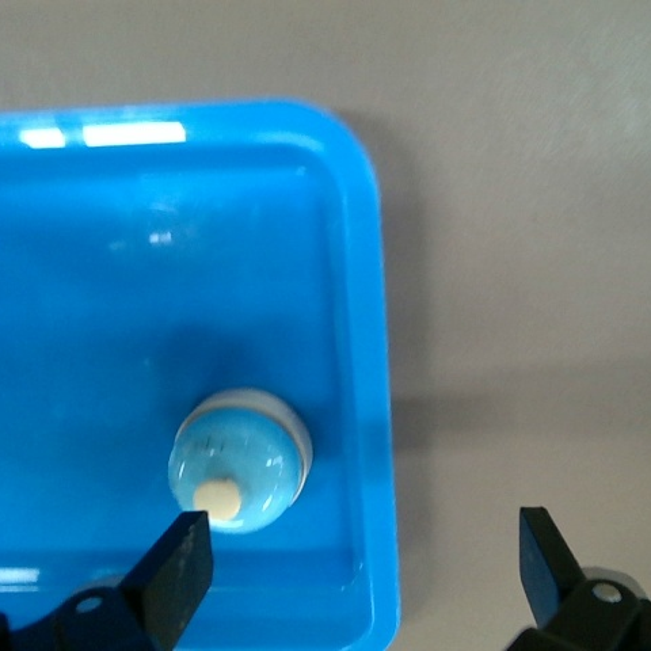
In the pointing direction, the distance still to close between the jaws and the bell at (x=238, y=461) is 0.057 m.
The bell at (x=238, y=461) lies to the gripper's left.
